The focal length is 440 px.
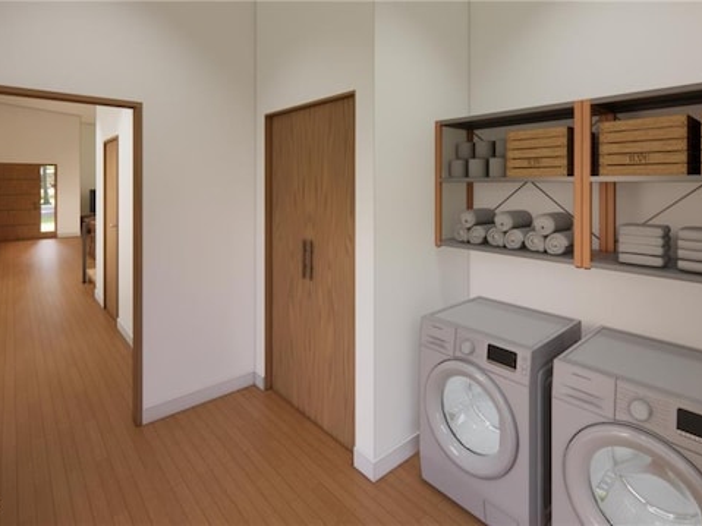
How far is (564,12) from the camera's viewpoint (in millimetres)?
2182

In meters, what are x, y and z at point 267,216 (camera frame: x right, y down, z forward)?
(-0.59, -0.34, 3.26)

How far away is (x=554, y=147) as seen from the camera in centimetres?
201

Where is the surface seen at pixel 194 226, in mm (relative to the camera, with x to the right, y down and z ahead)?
(-1055, -250, 3115)

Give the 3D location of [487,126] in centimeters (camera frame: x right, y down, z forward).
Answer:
(82, -82, 257)

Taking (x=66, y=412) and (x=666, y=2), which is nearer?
(x=666, y=2)

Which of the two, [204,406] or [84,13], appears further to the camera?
[204,406]

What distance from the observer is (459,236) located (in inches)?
98.1

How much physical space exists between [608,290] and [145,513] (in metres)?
2.48

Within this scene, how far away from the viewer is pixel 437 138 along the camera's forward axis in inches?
98.3

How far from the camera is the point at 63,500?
228 cm

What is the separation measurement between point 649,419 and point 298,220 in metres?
2.25

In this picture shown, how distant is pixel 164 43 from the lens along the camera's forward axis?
2.88 meters

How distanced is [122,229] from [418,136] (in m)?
3.43

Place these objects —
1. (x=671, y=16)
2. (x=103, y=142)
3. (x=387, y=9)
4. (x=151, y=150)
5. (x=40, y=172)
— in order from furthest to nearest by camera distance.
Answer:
(x=40, y=172), (x=103, y=142), (x=151, y=150), (x=387, y=9), (x=671, y=16)

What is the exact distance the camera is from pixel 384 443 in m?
2.41

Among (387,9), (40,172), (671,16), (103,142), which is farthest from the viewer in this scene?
(40,172)

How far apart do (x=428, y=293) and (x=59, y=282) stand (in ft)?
22.6

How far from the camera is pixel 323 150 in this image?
2736 mm

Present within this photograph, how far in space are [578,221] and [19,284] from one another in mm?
7882

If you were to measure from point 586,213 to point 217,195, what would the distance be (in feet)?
7.85

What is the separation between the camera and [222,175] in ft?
10.5

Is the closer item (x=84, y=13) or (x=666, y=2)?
(x=666, y=2)
